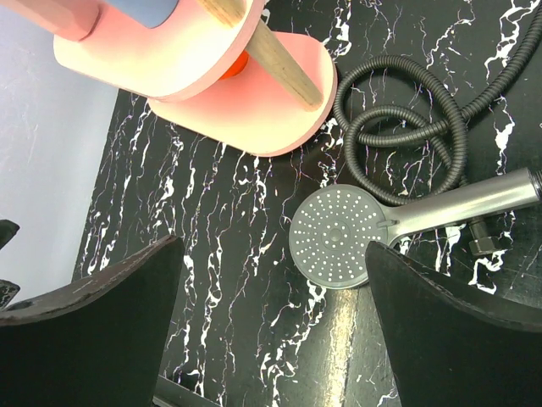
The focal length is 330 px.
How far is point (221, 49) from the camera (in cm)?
28.4
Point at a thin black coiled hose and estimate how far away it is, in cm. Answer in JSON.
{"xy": [456, 116], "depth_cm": 32.3}
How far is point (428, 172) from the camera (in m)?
0.360
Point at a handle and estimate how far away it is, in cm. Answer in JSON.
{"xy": [517, 190], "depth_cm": 27.0}
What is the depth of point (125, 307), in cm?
9.6
